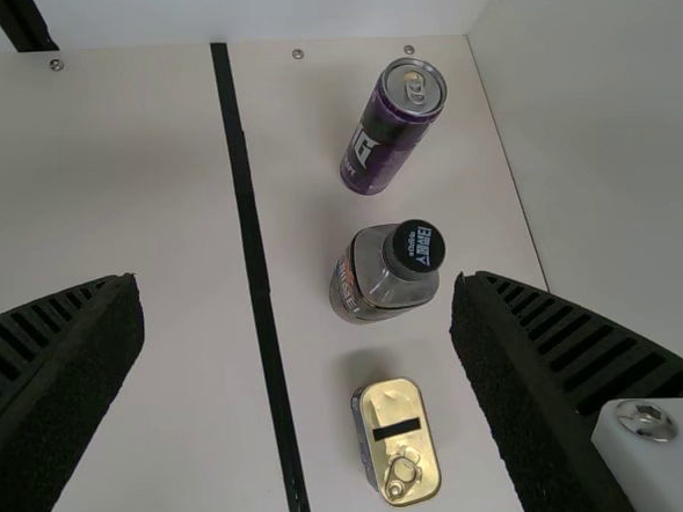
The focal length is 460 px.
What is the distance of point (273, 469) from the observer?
39.9 cm

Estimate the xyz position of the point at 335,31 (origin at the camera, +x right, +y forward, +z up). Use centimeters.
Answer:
(-0.7, 53.6, 26.5)

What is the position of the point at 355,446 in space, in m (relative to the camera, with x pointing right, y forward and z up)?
(0.013, 0.419, -0.176)

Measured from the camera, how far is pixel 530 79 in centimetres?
49.5

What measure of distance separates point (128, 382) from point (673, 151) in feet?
1.605

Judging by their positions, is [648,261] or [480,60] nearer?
[648,261]

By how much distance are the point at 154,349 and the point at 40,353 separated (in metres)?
0.356

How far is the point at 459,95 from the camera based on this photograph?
1.836 feet

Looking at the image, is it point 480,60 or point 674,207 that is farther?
point 480,60

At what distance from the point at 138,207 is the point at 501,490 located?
444 millimetres

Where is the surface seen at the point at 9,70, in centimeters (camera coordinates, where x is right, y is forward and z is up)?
(-33.7, 45.0, 18.9)

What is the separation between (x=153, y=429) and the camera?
0.387 metres

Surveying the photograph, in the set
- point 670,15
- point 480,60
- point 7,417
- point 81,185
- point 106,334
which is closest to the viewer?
point 7,417

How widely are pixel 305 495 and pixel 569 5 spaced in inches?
20.27

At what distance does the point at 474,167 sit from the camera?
535mm

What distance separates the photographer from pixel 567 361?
78 mm

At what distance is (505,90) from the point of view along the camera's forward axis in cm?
53.6

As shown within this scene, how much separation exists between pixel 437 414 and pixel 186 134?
380 millimetres

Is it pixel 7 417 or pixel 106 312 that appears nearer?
pixel 7 417

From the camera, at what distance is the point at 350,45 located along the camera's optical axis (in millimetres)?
547

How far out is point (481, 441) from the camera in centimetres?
44.5

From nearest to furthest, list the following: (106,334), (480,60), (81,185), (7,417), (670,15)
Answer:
(7,417) → (106,334) → (670,15) → (81,185) → (480,60)
